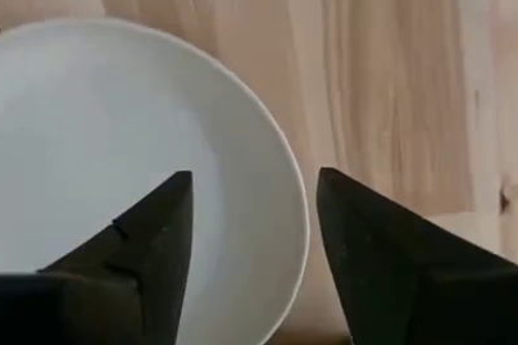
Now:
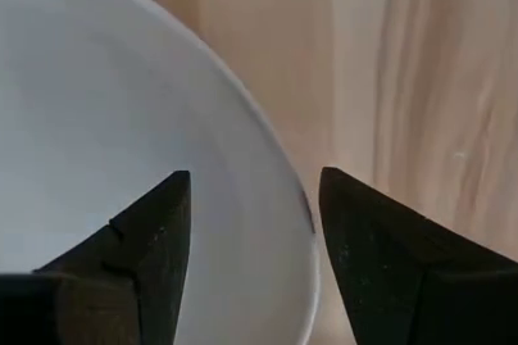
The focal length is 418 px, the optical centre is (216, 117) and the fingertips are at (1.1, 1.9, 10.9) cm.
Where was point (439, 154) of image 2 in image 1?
[373, 133]
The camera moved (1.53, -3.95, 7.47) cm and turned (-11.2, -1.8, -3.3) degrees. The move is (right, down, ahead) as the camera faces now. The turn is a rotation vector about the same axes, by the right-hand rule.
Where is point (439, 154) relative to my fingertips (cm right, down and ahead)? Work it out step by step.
Same point in image 1: (373, 133)
Lens distortion: small
With the camera's turn undone = (373, 133) rotated by (11.2, 1.8, 3.3) degrees = (391, 60)
Shift in y = 60 - 154 = -94 px
Pixels from centre = 60 - 117 = -57 px
Depth = (focal length × move down - pixels from centre × move ahead) / shift = (418 × (-3.95) - (-57) × 7.47) / (-94) = (-1651.1 - (-425.79)) / (-94) = -1225.31 / (-94) = 13.0 cm
Right of the camera = (x - centre x) × depth / focal length = (439 - 216) × 13.0 / 418 = 6.9 cm
Down from the camera = (y - centre y) × depth / focal length = (154 - 117) × 13.0 / 418 = 1.2 cm
From the fingertips = (right, down, depth) - fingertips = (6.9, 1.2, 13.0) - (1.1, 1.9, 10.9) = (5.8, -0.7, 2.1) cm
Between the fingers? no
